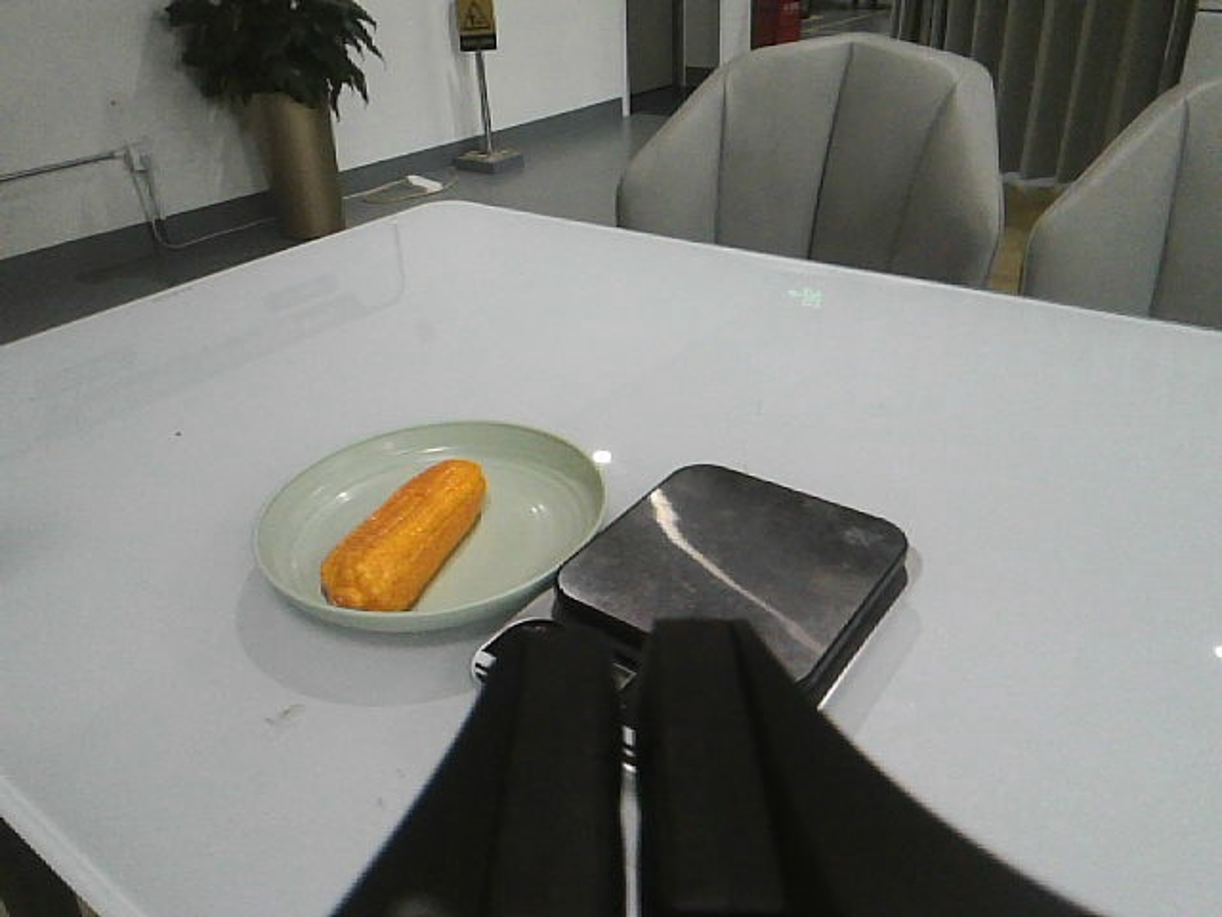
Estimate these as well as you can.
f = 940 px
Which is closer to where the photo was taken from, the plate or the corn?
a. the plate
b. the corn
Answer:
b.
What's the actual width across the corn?
a. 94 mm
b. 45 mm
Answer:
b.
